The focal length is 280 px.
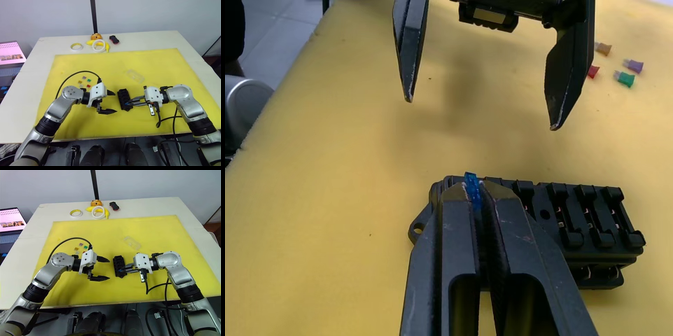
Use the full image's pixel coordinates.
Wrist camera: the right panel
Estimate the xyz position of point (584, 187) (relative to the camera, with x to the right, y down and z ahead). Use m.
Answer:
(0.069, 0.011, 0.140)

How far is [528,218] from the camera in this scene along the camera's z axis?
74 mm

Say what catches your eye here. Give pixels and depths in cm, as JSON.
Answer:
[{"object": "blue fuse", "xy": [470, 185], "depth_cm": 9.9}]

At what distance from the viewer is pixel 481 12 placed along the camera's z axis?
0.158 meters

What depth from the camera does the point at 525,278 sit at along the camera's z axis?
0.195ft

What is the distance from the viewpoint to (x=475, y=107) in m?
0.191

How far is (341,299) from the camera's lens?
0.361 feet

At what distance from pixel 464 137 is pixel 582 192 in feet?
0.245

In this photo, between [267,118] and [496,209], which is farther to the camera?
[267,118]

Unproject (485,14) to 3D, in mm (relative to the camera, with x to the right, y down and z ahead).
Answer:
(21, -88, 158)

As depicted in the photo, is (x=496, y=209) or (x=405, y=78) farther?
(x=405, y=78)

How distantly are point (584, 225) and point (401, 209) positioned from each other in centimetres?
9.0

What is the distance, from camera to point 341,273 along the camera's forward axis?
115mm

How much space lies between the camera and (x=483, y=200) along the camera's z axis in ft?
0.288

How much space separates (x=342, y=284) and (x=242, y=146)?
0.092 meters

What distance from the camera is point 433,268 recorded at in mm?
63

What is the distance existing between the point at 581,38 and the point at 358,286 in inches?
6.31
